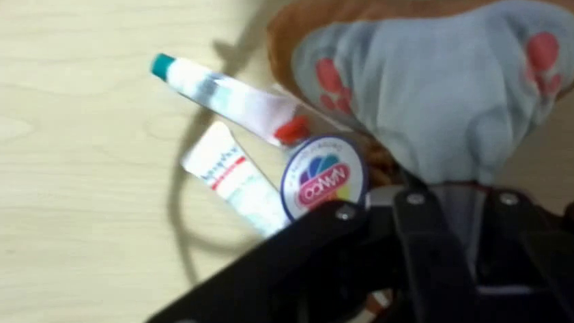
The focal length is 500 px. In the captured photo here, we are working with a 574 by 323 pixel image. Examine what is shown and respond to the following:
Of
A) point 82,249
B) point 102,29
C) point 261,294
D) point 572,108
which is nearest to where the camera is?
point 261,294

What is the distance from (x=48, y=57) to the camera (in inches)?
10.87

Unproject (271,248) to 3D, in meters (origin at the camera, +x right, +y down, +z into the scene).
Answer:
(-0.003, 0.019, 0.109)

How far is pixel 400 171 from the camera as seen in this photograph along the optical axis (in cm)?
14.5

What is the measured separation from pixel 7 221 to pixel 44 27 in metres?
0.114

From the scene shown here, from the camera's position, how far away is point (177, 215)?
0.909 ft

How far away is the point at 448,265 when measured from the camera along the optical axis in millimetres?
93

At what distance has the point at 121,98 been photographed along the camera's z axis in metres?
0.270

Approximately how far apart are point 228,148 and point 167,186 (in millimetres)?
44

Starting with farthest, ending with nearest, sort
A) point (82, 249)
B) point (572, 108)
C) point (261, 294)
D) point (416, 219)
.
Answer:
point (82, 249), point (572, 108), point (416, 219), point (261, 294)

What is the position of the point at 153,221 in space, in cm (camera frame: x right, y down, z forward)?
(-7.1, 3.2, 28.2)

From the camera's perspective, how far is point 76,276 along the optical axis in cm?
30.4

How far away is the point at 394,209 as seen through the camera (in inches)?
4.83

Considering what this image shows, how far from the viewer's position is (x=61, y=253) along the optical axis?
303 mm

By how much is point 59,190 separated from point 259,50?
0.458ft

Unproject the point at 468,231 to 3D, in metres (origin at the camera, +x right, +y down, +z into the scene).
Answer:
(0.048, 0.019, 0.130)

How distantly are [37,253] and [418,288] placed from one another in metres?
0.275

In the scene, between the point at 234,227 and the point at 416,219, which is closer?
the point at 416,219

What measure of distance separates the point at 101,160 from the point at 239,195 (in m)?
0.084

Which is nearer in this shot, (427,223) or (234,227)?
(427,223)

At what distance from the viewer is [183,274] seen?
28.5cm

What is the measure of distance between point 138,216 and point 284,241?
0.622 feet

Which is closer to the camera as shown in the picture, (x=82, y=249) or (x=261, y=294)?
(x=261, y=294)
